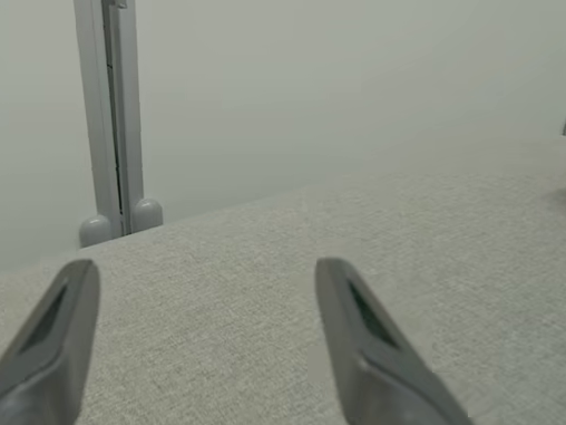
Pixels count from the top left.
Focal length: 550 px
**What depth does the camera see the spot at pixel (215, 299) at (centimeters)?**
28.6

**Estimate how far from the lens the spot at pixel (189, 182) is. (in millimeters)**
718

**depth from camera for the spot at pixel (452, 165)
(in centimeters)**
50.0

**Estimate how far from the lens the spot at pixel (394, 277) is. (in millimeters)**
314

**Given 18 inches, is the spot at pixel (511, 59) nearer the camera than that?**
no

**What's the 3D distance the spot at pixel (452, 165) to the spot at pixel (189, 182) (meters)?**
0.348

